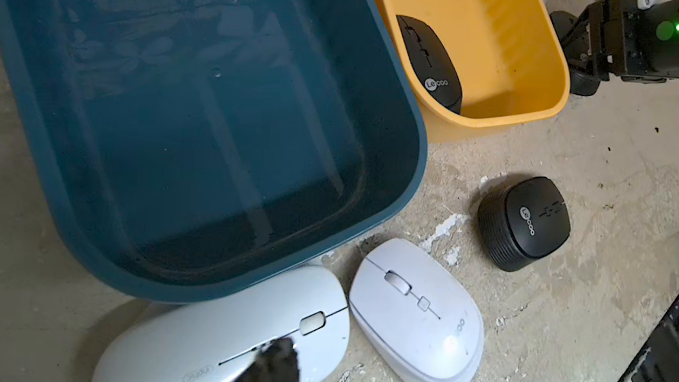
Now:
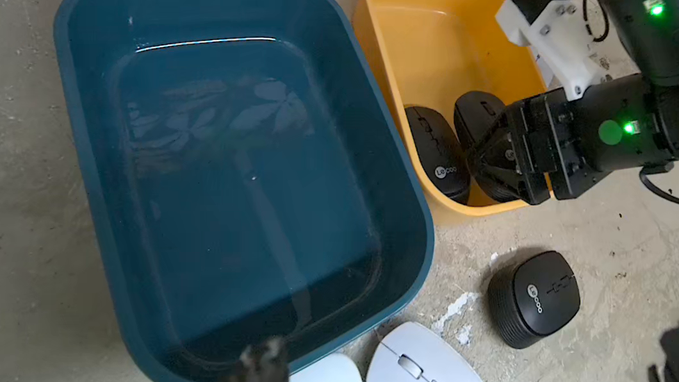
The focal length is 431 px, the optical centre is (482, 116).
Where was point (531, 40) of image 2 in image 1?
moved
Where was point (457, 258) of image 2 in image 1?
[445, 179]
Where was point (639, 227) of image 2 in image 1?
[627, 162]
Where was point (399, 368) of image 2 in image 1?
[386, 284]
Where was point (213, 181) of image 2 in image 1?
[169, 73]
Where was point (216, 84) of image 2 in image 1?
out of view
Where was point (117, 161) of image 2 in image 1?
[47, 39]
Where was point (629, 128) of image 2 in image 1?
moved
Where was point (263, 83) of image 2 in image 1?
out of view
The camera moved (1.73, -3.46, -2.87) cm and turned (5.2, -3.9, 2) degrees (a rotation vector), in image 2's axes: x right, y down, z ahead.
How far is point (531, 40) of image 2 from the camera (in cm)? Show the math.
Match in image 1: it moved, so can't triangulate
Depth ~ 30.4 cm
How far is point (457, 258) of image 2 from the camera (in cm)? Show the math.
Match in image 1: (445, 179)
Lens distortion: small, but non-square pixels can throw off triangulation
Depth ~ 36.1 cm
